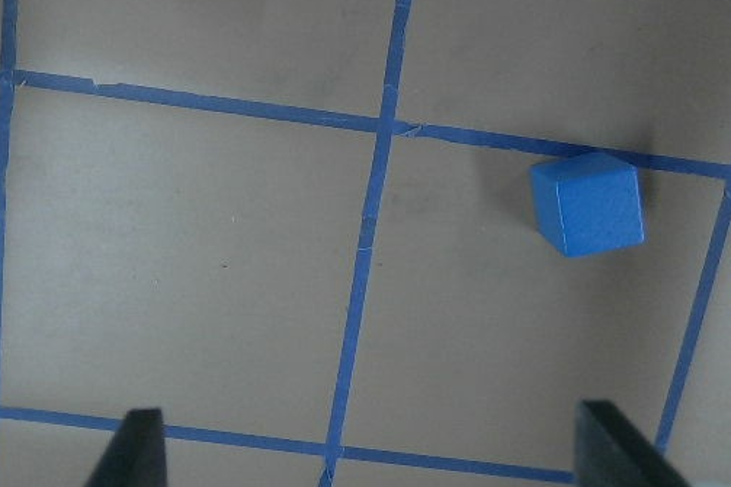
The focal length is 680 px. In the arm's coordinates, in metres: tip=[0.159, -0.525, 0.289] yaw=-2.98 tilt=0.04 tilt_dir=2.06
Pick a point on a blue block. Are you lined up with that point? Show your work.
Blue block: at (589, 204)
Going straight down, the gripper lands at: (329, 199)
Gap right in the image: about 0.153 m
Gap up in the image: about 0.001 m
Image right, in the arm's axes = (cos(yaw), sin(yaw)) = (cos(-2.98), sin(-2.98)) = (-0.987, -0.161)
Image up, in the arm's axes = (-sin(yaw), cos(yaw)) = (0.161, -0.987)
Move = gap right * image right + gap up * image up = 0.153 * (-0.987, -0.161) + 0.001 * (0.161, -0.987) = (-0.151, -0.026) m
New position = tip + move = (0.159, -0.525) + (-0.151, -0.026) = (0.008, -0.551) m
Length of the move = sqrt((-0.151)^2 + (-0.026)^2) = 0.153 m
Lined up (within 0.02 m)? 0.153 >= 0.02, so no
